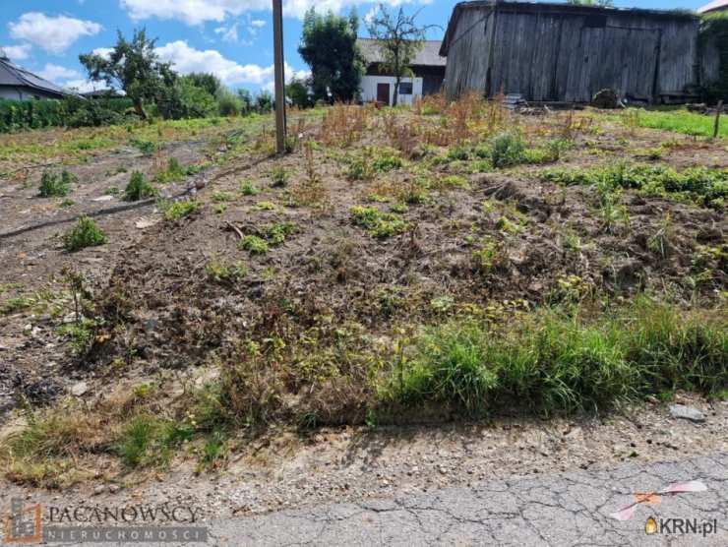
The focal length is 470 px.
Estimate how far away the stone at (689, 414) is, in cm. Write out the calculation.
Opposite edges: (669, 409), (705, 416)
True size ≈ 22.5 cm
Size in the image = √((705 - 669)² + (416 - 409)²) = 37 px
Distance from the camera = focal length · true size / size in the image = 470 · 22.5 / 37 = 285.8 cm
